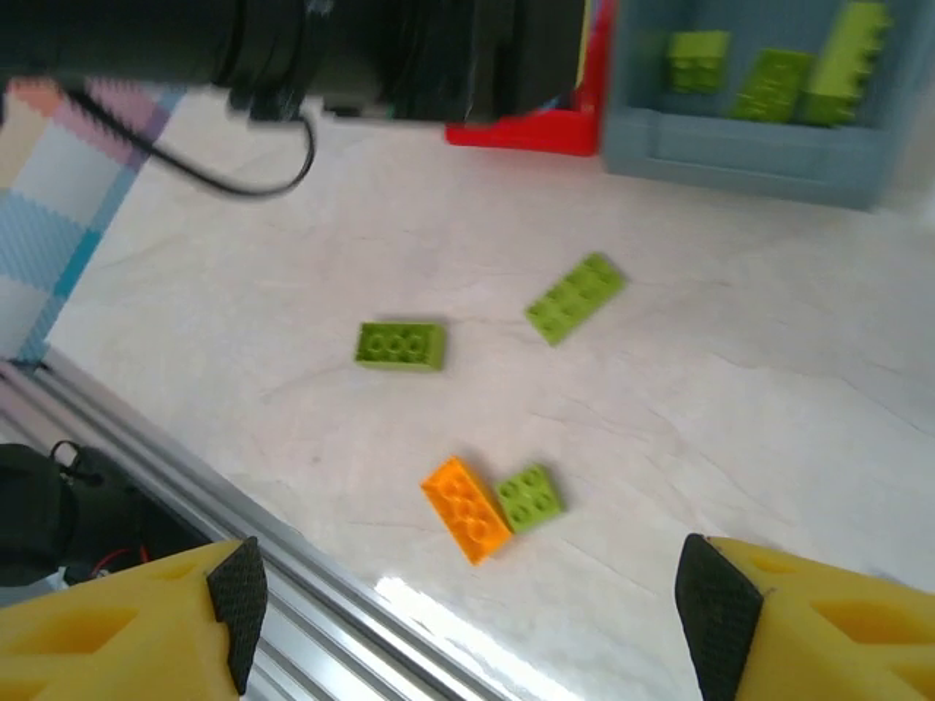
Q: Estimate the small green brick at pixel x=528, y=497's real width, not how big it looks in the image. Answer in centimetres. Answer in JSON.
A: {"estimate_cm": 3.3}
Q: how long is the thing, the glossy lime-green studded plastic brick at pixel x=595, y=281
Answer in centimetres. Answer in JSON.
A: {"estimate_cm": 6.4}
